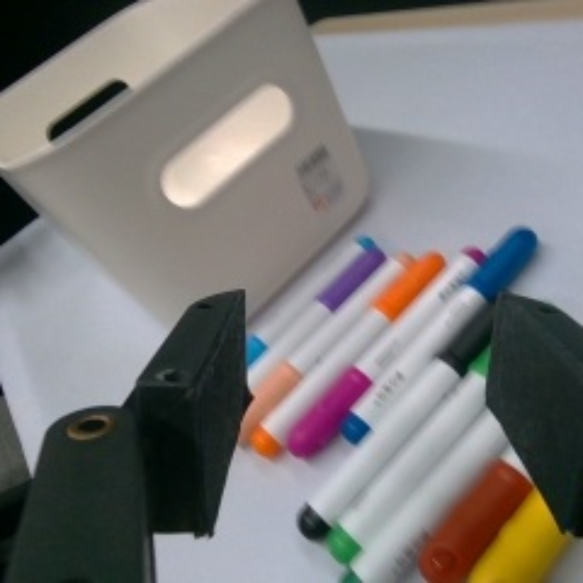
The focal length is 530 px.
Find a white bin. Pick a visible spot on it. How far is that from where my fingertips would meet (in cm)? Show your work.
Where the fingertips would meet: pixel (359, 322), depth ~ 11.2 cm
White bin: pixel (168, 139), depth ~ 24.8 cm
Ahead = object depth - fingertip depth = 24.8 - 11.2 = 13.6 cm
Right of the fingertips ~ -7.9 cm
Down from the fingertips ~ -7.8 cm
Total distance = sqrt(ahead**2 + right**2 + down**2) = sqrt(13.6**2 + (-7.9)**2 + (-7.8)**2) = 17.6 cm
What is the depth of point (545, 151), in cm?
31.8
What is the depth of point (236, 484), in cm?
24.8
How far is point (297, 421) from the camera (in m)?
0.244
